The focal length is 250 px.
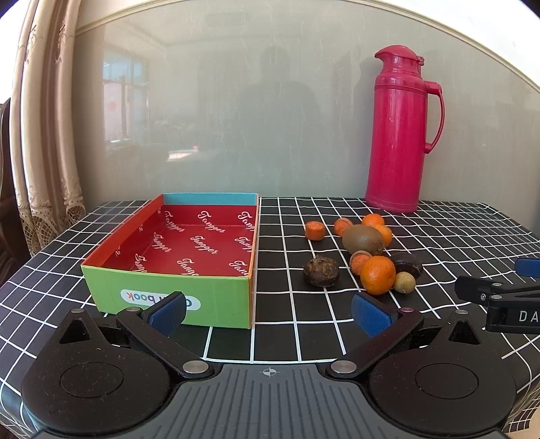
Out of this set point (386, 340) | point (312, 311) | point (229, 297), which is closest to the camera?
point (386, 340)

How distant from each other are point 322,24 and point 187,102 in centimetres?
38.1

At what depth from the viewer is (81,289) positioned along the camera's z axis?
0.242 meters

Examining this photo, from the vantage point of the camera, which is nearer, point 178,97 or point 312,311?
point 312,311

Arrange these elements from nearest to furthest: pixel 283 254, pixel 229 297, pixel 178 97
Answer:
pixel 229 297 → pixel 283 254 → pixel 178 97

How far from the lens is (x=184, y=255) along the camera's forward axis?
331 millimetres

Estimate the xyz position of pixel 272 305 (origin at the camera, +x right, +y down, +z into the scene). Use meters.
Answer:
(0.002, 0.073, 0.249)

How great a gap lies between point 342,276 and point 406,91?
41.3 cm

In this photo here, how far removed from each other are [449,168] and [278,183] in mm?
508

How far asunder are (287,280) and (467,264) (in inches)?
11.44

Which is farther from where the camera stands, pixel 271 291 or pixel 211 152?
pixel 211 152

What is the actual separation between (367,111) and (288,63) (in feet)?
0.732

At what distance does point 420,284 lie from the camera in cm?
27.3

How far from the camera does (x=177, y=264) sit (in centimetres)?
30.7

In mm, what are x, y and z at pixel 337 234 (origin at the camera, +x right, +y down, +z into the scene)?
(109, 2, 396)

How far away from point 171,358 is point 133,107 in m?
0.655

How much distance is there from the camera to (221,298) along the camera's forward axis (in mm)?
197

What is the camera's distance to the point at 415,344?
0.262 ft

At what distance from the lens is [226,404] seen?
4.7 centimetres

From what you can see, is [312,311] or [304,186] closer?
[312,311]

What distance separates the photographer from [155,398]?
45 mm

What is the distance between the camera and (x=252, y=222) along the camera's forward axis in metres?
0.421

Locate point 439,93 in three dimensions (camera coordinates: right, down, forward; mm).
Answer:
(365, -301, 389)
